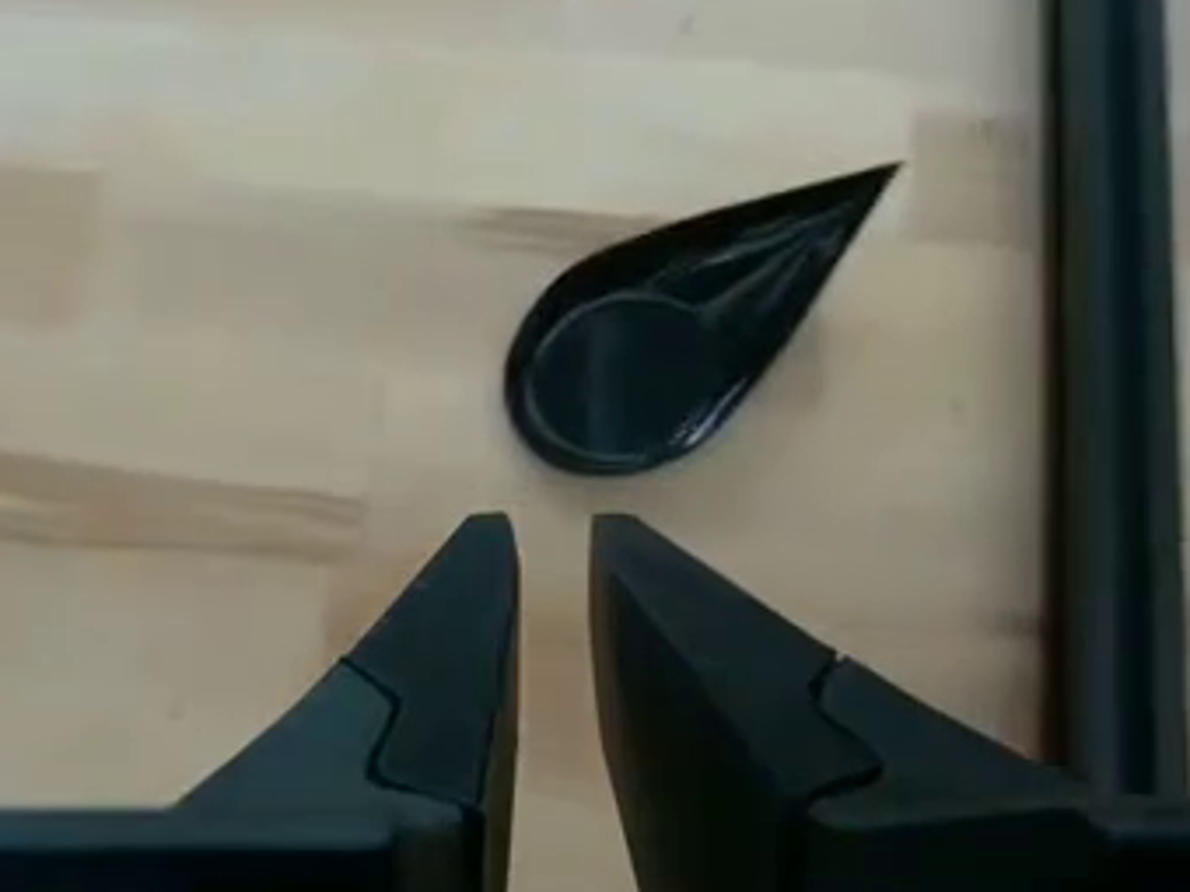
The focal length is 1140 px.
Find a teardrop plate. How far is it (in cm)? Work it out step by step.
Pixel: (687, 344)
Opposite edges: (633, 239), (774, 359)
Apparent size = sqrt((774 - 633)^2 + (359 - 239)^2) = 185 px
Actual size ≈ 4.1 cm
Distance from the camera = focal length * actual size / apparent size = 1140 * 4.1 / 185 = 25.3 cm
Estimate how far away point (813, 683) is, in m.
0.071
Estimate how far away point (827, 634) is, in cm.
24.1
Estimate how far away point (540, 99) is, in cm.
28.2
